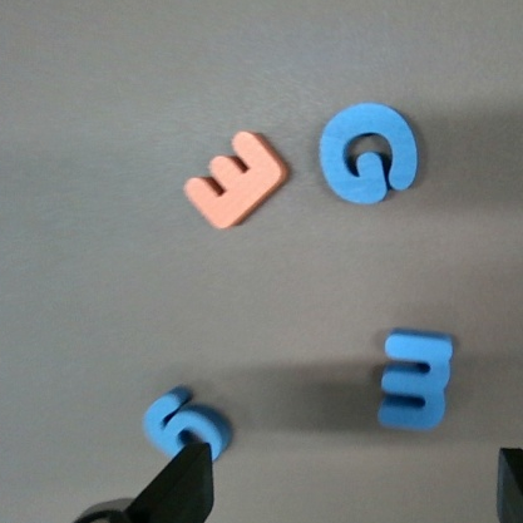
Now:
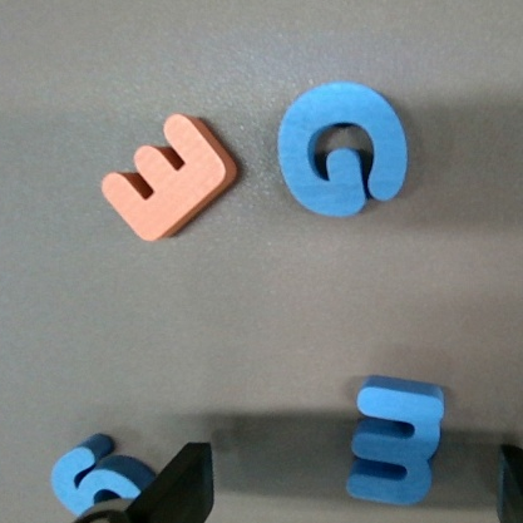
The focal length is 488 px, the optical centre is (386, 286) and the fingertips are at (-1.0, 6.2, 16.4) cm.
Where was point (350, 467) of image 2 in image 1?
[380, 402]
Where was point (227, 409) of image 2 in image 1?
[281, 361]
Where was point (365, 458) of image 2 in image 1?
[392, 393]
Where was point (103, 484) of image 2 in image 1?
[186, 423]
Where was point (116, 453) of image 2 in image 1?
[193, 400]
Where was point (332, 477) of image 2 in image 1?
[366, 411]
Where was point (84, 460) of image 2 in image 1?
[170, 406]
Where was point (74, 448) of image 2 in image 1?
[161, 397]
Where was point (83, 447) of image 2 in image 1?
[168, 395]
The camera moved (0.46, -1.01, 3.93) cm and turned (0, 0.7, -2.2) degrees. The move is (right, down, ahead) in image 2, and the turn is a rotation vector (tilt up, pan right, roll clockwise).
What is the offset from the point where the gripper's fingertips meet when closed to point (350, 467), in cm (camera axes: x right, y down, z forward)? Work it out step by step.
Match in image 1: (380, 402)
Lens distortion: small
Without the rotation = (380, 402) rotated by (0, -0.7, 2.2) degrees = (370, 402)
Parallax in y = 402 - 467 = -65 px
Pixels from centre = 402 - 286 = 116 px
Depth = (focal length × move down - pixels from centre × move ahead) / parallax = (488 × (-1.01) - 116 × 3.93) / (-65) = (-492.88 - 455.88) / (-65) = -948.76 / (-65) = 14.6 cm
Right of the camera = (x - centre x) × depth / focal length = (350 - 386) × 14.6 / 488 = -1.1 cm
Down from the camera = (y - centre y) × depth / focal length = (467 - 286) × 14.6 / 488 = 5.4 cm
Offset = (right, down, depth) - fingertips = (-1.1, 5.4, 14.6) - (-1.0, 6.2, 16.4) = (-0.1, -0.8, -1.8) cm
Between the fingers? yes
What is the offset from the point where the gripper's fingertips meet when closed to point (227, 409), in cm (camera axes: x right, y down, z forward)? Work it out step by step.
Match in image 1: (281, 361)
Lens distortion: small
Without the rotation = (281, 361) rotated by (0, -0.7, 2.2) degrees = (272, 357)
Parallax in y = 357 - 409 = -52 px
Pixels from centre = 357 - 286 = 71 px
Depth = (focal length × move down - pixels from centre × move ahead) / parallax = (488 × (-1.01) - 71 × 3.93) / (-52) = (-492.88 - 279.03) / (-52) = -771.91 / (-52) = 14.8 cm
Right of the camera = (x - centre x) × depth / focal length = (227 - 386) × 14.8 / 488 = -4.8 cm
Down from the camera = (y - centre y) × depth / focal length = (409 - 286) × 14.8 / 488 = 3.7 cm
Offset = (right, down, depth) - fingertips = (-4.8, 3.7, 14.8) - (-1.0, 6.2, 16.4) = (-3.8, -2.5, -1.6) cm
Between the fingers? no
